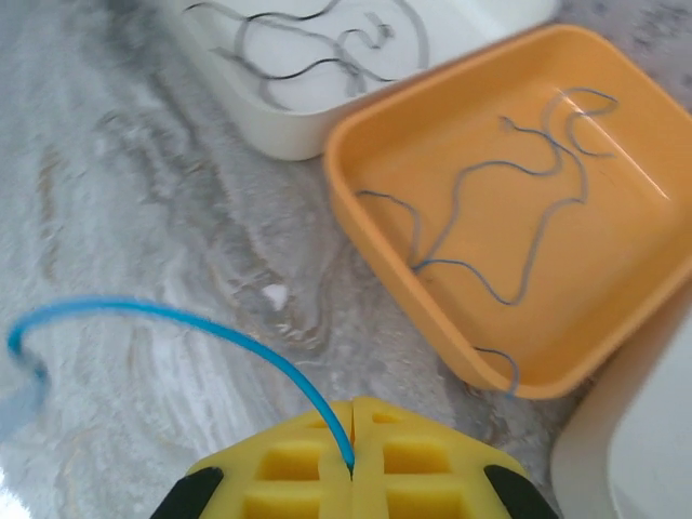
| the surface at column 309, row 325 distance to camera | 33 centimetres |
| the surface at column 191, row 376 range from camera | 30 centimetres |
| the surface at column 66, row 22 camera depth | 40 centimetres |
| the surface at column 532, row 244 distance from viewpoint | 39 centimetres |
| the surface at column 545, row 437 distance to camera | 33 centimetres |
